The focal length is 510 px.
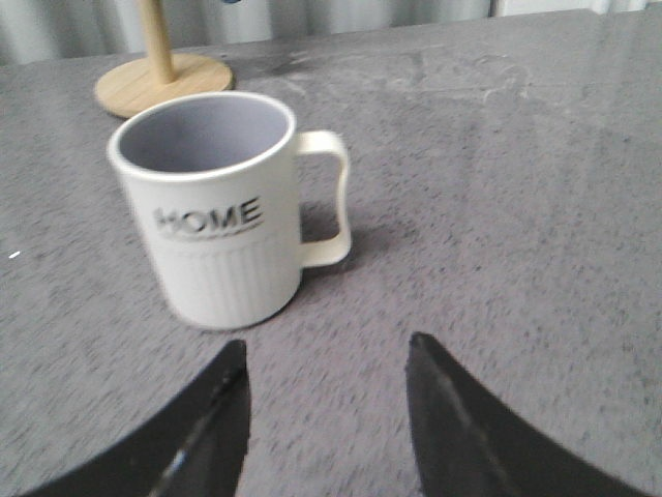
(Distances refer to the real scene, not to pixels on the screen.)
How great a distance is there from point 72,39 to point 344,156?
0.495 metres

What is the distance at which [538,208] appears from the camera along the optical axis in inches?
13.20

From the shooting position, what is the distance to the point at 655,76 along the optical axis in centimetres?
48.4

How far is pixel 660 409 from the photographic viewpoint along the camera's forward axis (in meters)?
0.222

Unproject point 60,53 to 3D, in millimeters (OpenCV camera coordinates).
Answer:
(-307, -210, 590)

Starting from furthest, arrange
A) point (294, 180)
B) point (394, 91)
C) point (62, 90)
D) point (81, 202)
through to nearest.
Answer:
point (62, 90), point (394, 91), point (81, 202), point (294, 180)

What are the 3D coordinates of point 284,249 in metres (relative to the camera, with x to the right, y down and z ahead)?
(-0.021, 0.006, 0.254)

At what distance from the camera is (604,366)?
0.240m

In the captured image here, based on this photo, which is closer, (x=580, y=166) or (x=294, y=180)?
(x=294, y=180)

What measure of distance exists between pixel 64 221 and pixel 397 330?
0.239 meters

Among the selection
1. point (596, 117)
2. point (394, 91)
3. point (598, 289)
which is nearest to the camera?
point (598, 289)

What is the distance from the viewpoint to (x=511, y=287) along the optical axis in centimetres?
28.2

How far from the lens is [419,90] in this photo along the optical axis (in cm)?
48.4

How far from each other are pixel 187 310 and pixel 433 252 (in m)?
0.146

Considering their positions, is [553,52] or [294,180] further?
[553,52]

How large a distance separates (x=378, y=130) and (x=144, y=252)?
8.45 inches

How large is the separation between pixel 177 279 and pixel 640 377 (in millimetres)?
220

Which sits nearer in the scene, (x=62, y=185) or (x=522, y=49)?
(x=62, y=185)

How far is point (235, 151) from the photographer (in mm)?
280

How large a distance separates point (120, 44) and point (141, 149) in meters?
0.427

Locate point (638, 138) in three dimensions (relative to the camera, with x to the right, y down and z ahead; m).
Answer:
(0.241, -0.076, 0.398)

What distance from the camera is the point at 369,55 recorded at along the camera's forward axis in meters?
0.561

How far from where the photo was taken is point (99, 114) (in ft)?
1.563
